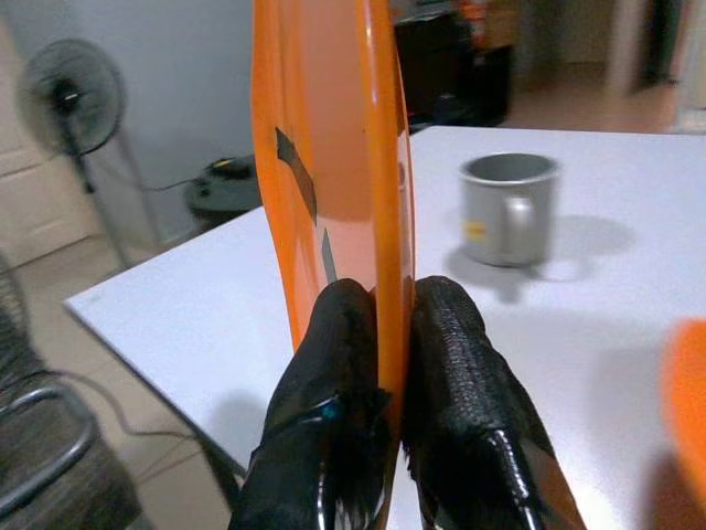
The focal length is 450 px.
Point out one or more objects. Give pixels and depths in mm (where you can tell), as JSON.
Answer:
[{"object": "plate", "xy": [330, 144]}, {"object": "grey metal mug", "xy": [509, 208], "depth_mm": 350}]

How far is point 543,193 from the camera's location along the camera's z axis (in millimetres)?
356

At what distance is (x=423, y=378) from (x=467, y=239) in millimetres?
344

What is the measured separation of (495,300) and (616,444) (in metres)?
0.14

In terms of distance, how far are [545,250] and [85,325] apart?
438mm

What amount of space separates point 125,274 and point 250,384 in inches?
11.14

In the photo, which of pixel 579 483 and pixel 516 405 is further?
pixel 579 483

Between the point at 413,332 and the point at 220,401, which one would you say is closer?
the point at 413,332

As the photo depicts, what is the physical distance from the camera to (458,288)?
8.0 cm

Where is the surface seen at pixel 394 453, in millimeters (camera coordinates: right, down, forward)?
(7, 29, 67)

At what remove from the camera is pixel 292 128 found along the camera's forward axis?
154 millimetres

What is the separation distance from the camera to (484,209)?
0.35m

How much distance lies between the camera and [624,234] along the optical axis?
1.329ft

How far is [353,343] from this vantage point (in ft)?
0.22

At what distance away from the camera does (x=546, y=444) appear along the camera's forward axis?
5.9 centimetres

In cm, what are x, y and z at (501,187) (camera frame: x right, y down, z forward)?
(11.5, -5.7, 34.3)

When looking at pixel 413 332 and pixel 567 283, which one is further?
pixel 567 283

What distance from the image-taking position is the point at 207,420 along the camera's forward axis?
0.29m
